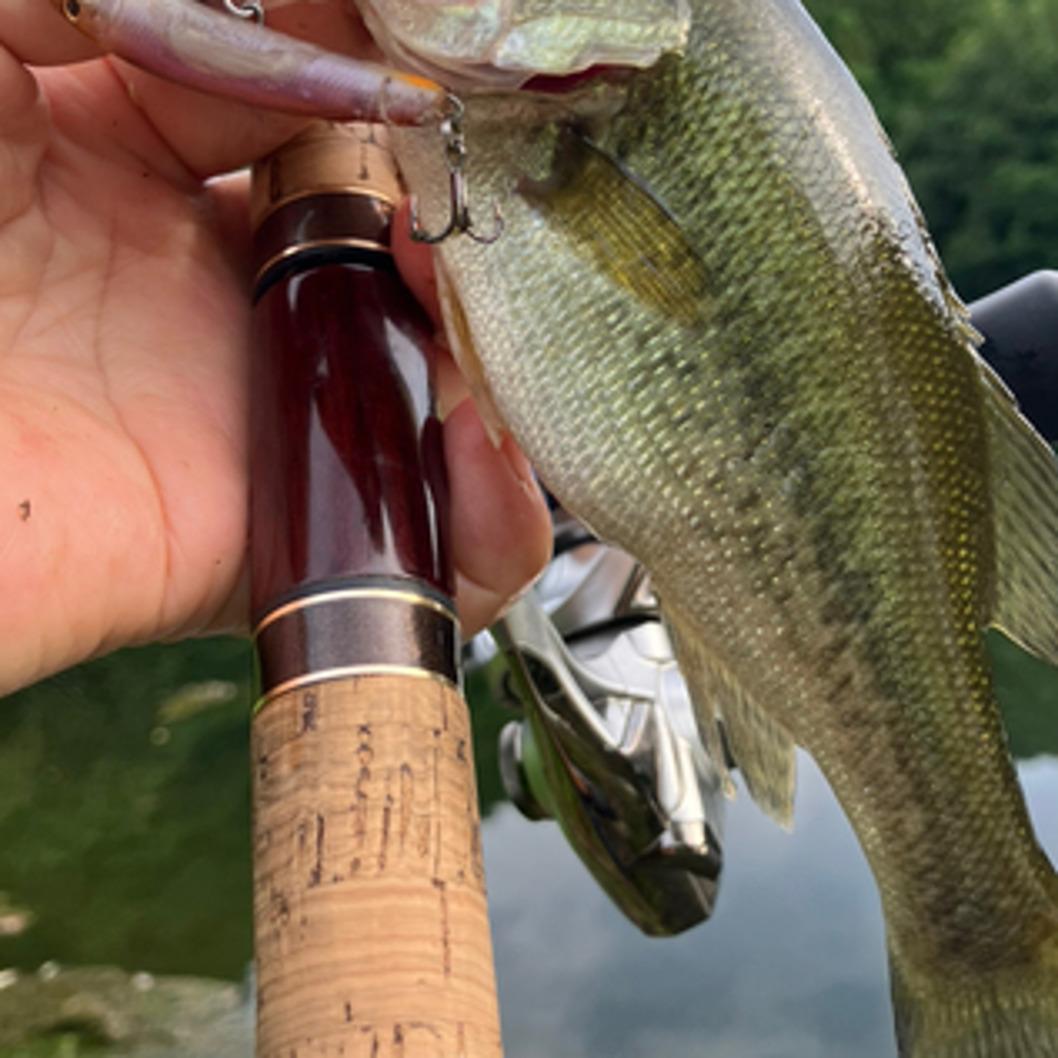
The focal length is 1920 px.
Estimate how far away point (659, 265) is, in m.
0.226
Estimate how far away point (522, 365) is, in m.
0.226
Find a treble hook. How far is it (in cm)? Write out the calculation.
Position in the image: (455, 188)
Endpoints: (455, 98), (458, 235)
Span in the image = √((458 - 455)² + (235 - 98)²) = 137 px
Actual span ≈ 1.5 cm
Distance = focal length × actual span / span in the image = 1920 × 1.5 / 137 = 21.0 cm
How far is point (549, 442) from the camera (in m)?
0.226
